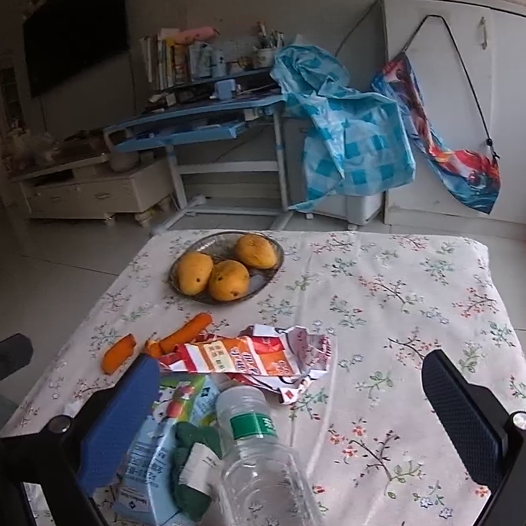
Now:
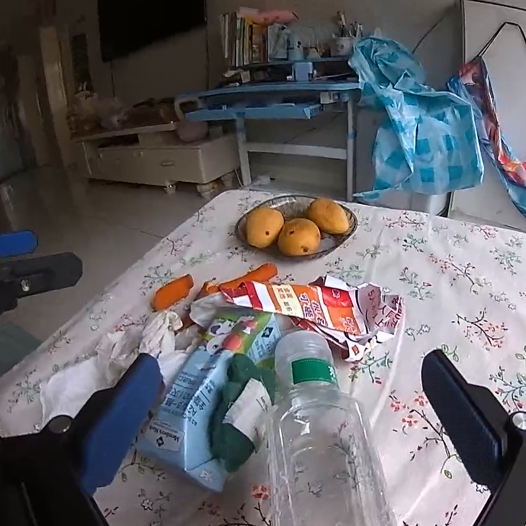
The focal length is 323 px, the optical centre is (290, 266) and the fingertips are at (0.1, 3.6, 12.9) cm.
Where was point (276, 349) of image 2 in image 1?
[217, 404]
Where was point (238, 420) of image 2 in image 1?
[191, 480]
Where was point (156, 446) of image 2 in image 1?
[130, 508]
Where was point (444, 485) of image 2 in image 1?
[388, 506]
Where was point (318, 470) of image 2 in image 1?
[273, 506]
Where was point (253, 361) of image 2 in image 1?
[195, 423]
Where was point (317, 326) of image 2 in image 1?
[252, 377]
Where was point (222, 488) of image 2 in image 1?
out of view
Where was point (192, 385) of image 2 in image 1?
[147, 453]
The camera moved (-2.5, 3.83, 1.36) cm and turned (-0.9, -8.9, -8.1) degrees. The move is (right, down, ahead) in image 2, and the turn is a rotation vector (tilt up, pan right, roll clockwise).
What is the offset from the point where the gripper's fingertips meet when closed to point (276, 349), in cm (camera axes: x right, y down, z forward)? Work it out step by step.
In image 1: (217, 404)
Lens distortion: too large to triangulate
Depth ≈ 21.7 cm
Right of the camera = (x - centre x) · depth / focal length = (276 - 290) · 21.7 / 323 = -0.9 cm
Down from the camera = (y - centre y) · depth / focal length = (349 - 266) · 21.7 / 323 = 5.6 cm
From the fingertips = (right, down, depth) - fingertips = (-0.9, 5.6, 21.7) - (0.1, 3.6, 12.9) = (-1.0, 2.0, 8.8) cm
Would the fingertips close on that exact spot? no
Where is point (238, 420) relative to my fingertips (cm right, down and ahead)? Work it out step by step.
In image 1: (191, 480)
Lens distortion: too large to triangulate
Depth ≈ 15.4 cm
Right of the camera ≈ -2.7 cm
Down from the camera ≈ 8.1 cm
From the fingertips = (right, down, depth) - fingertips = (-2.7, 8.1, 15.4) - (0.1, 3.6, 12.9) = (-2.8, 4.5, 2.5) cm
Would the fingertips close on that exact spot? no
